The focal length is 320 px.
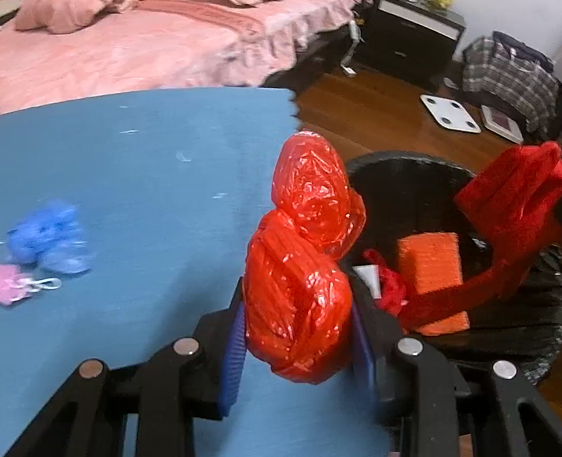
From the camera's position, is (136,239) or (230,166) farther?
(230,166)

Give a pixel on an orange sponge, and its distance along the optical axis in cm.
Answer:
(432, 274), 40.1 cm

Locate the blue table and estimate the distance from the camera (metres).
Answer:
(112, 179), 0.332 metres

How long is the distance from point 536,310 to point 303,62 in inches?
46.08

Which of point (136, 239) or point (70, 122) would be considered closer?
point (136, 239)

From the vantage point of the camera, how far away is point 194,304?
262mm

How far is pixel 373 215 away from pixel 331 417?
0.27 meters

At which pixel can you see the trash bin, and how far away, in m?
(553,284), 0.283 m

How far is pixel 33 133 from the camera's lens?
0.37m

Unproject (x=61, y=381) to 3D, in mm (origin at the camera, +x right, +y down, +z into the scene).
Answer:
(-185, 131, 201)

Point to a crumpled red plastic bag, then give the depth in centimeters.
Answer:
(304, 253), 10.4 centimeters

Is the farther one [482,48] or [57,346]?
[482,48]

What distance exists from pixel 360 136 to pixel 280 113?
919mm

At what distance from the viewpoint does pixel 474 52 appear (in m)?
1.40

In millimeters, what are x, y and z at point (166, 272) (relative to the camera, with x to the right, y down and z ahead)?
(-103, 40, 277)

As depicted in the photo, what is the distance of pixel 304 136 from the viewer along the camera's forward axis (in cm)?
12.4

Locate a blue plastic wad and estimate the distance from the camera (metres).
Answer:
(47, 237), 0.238 metres

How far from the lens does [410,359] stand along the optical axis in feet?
0.23

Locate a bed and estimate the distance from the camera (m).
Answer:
[160, 38], 0.686 m

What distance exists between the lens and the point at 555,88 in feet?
4.05

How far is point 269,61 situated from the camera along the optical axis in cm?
94.3

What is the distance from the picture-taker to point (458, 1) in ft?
4.51

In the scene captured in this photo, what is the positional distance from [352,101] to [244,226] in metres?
1.31
